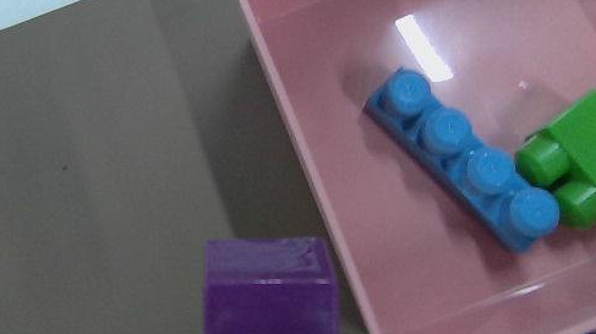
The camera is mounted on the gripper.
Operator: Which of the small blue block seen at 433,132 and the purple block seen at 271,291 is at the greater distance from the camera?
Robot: small blue block
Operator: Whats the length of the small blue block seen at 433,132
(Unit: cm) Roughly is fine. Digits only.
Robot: 13
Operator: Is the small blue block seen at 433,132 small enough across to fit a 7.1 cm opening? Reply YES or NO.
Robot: YES
